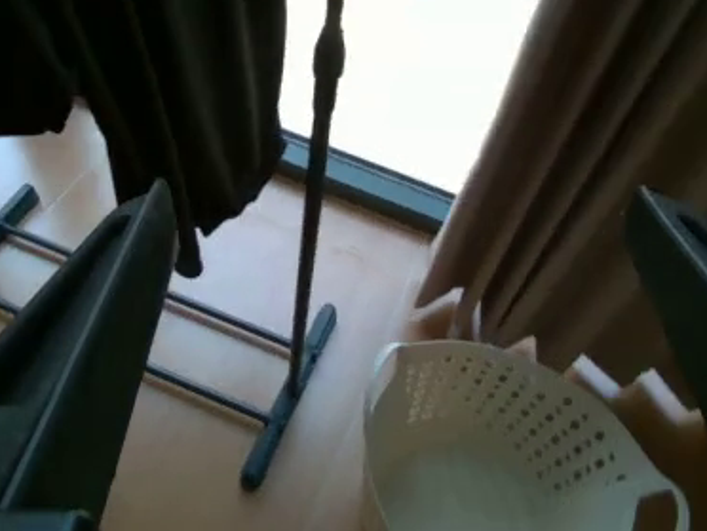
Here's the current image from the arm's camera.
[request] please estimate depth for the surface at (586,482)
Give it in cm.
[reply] 97.3 cm
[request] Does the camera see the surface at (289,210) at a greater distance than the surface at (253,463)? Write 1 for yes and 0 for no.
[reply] 1
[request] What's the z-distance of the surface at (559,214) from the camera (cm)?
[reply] 100.3 cm
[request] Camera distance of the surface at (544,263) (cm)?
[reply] 110.6 cm
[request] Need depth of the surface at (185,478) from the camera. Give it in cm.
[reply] 109.1 cm
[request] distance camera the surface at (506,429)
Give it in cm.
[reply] 111.6 cm
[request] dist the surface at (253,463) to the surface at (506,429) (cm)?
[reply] 45.7 cm
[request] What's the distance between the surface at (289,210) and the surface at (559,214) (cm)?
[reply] 66.8 cm
